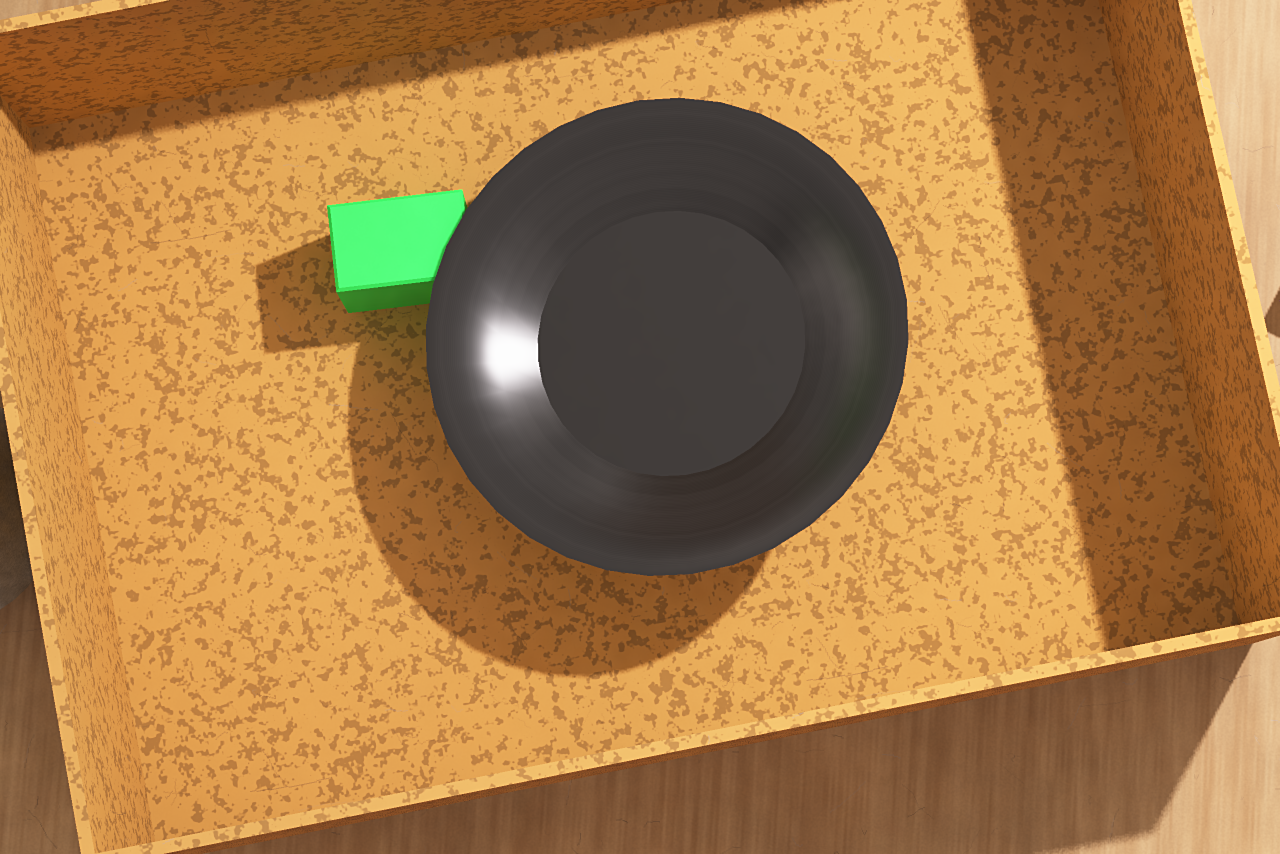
[request] What depth would a depth sensor at the camera report for pixel [254, 280]? In m, please.
[reply] 1.045 m
[request] What depth would a depth sensor at the camera report for the block at [391, 247]? In m, please.
[reply] 1.002 m
[request] What depth would a depth sensor at the camera report for the plate at [667, 336]? In m, please.
[reply] 0.998 m
[request] What depth would a depth sensor at the camera report for pixel [1119, 419]? In m, please.
[reply] 1.039 m
